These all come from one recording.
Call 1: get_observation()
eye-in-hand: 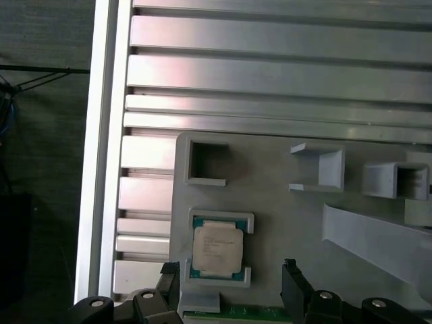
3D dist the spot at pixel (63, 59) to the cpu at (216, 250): 126 centimetres
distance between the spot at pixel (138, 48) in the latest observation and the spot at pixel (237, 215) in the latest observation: 19 centimetres
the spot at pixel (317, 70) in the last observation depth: 26 centimetres
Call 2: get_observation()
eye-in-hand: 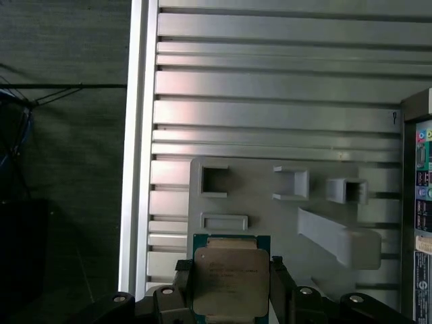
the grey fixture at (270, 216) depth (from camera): 34 centimetres
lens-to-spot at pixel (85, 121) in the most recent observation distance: 123 centimetres
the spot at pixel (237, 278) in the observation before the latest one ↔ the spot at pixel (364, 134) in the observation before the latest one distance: 18 centimetres
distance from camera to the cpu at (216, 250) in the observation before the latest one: 23 centimetres
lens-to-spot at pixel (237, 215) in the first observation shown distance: 24 centimetres
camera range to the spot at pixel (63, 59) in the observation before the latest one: 116 centimetres
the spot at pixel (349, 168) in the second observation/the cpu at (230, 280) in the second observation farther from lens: the spot at pixel (349, 168) in the second observation
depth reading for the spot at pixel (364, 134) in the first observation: 26 centimetres
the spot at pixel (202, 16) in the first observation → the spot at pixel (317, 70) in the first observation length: 13 centimetres
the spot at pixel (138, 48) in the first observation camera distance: 27 centimetres
